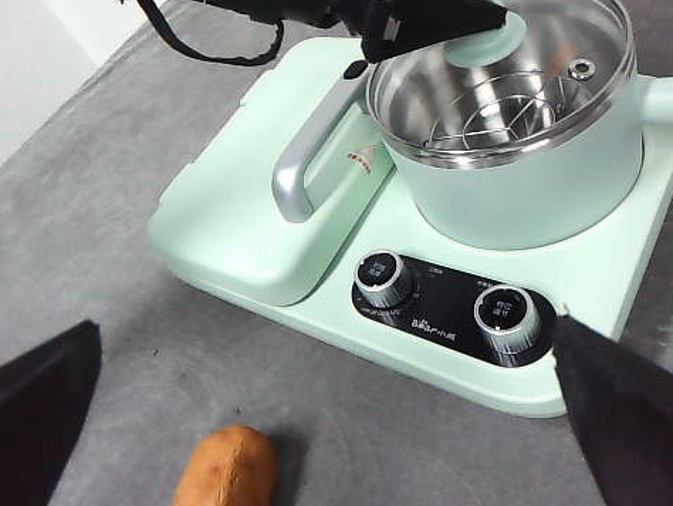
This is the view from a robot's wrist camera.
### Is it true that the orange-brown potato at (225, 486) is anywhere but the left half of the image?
no

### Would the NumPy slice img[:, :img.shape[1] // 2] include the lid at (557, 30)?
no

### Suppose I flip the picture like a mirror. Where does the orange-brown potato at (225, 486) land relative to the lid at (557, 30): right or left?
right

